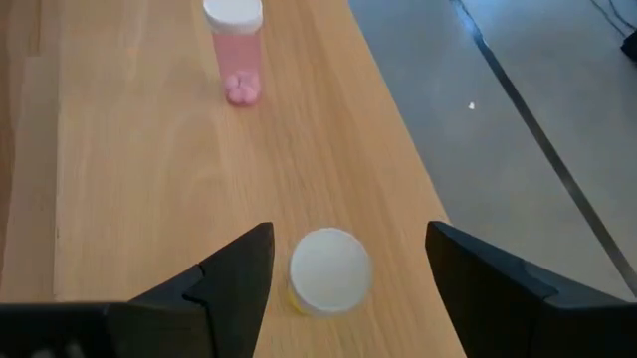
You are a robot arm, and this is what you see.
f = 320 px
**Question:** Which way is the pink bottle near (233,15) from the hand, and how far along each of the hand's axes? Give it in cm. Positive means right and up and forward.
**Answer:** -5.2, 7.4, 6.4

